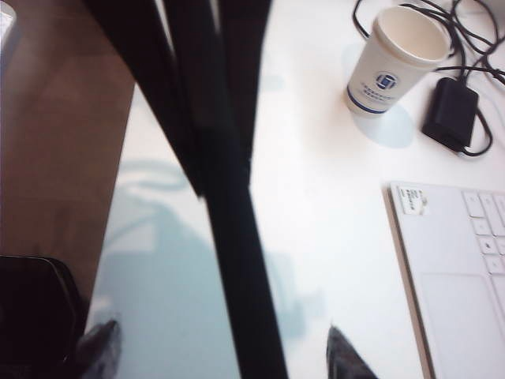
**So is the paper cup closer to the fingertips, or the black power brick?**
The paper cup.

